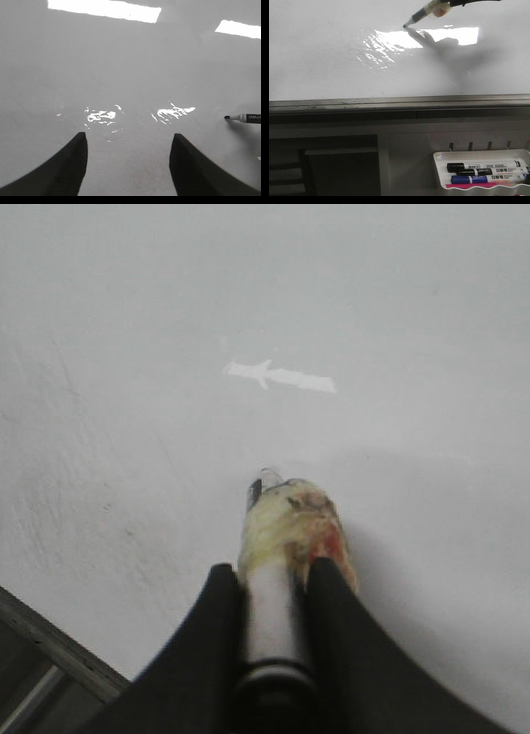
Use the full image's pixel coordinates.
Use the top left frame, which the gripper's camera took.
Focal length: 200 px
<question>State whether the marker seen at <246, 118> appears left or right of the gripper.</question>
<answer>Looks like right.</answer>
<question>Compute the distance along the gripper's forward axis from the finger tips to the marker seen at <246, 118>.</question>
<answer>Close to 175 millimeters.</answer>
